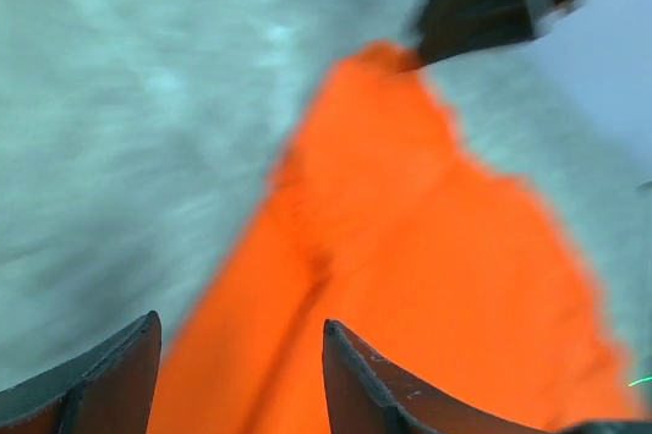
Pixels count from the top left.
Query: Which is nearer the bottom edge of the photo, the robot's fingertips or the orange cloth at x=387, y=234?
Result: the robot's fingertips
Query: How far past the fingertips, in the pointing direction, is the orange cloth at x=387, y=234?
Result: about 0.181 m
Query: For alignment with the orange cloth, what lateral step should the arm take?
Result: 0.103 m right
